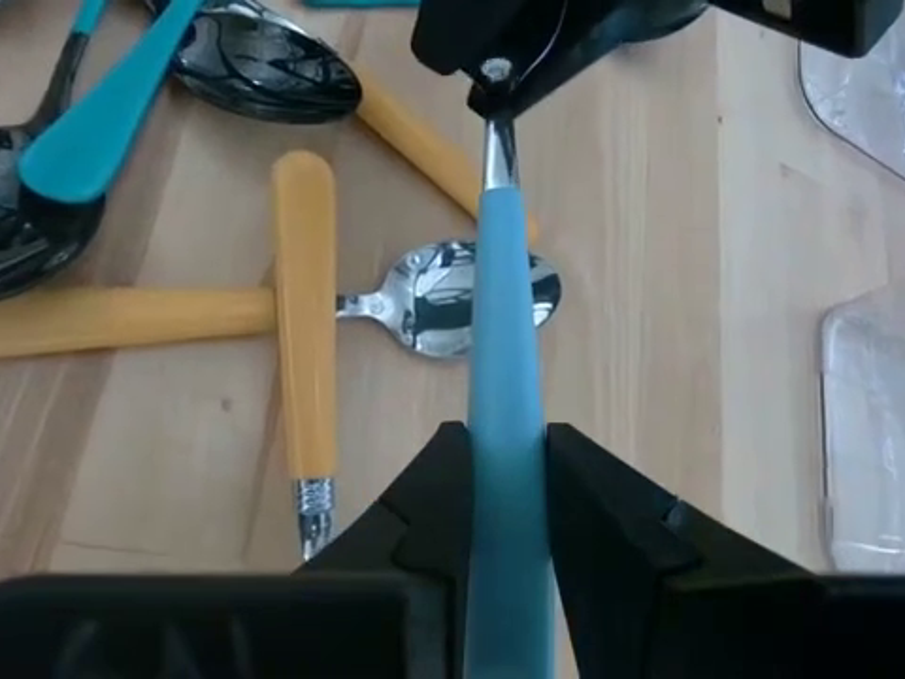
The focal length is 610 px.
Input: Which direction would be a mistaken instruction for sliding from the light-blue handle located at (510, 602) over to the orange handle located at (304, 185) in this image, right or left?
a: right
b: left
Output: a
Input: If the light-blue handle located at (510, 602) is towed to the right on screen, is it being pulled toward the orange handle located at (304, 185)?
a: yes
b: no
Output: b
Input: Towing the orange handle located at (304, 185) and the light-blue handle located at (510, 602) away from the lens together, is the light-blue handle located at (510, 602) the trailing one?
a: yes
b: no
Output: a
